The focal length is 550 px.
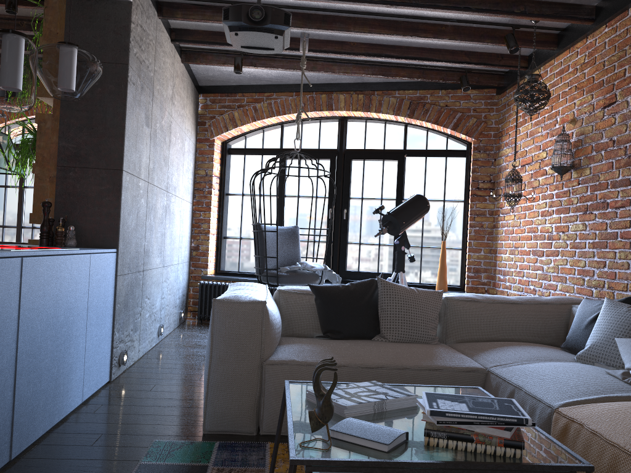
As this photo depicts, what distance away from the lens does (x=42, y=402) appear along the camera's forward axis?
7.98 ft

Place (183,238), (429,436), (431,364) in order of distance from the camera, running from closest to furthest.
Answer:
(429,436) → (431,364) → (183,238)

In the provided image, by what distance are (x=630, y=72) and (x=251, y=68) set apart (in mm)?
3218

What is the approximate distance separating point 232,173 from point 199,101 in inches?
1495

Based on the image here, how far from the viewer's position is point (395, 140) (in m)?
43.6

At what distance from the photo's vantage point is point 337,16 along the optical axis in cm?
425

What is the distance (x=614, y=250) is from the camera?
359 centimetres

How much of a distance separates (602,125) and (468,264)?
219 centimetres

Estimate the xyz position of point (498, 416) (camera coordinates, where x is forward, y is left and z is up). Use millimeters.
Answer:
(1424, -478, -459)

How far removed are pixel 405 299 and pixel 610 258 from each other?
1.52 meters

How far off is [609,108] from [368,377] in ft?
8.47

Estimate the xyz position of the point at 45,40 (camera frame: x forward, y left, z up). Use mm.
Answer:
(3572, 1762, 1302)

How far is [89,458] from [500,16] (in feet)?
12.2

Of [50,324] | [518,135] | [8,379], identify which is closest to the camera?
[8,379]

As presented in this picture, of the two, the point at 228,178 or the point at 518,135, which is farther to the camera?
the point at 228,178

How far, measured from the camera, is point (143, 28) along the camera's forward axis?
3757mm

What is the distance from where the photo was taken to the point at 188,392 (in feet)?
10.8

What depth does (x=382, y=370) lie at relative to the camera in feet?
8.72

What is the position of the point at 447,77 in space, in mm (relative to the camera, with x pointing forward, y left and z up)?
(5366, -1292, 1599)

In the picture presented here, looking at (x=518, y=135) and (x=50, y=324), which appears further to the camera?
(x=518, y=135)

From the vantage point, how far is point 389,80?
5811 mm

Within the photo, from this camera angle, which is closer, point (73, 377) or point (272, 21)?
point (73, 377)

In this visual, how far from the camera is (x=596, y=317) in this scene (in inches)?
115
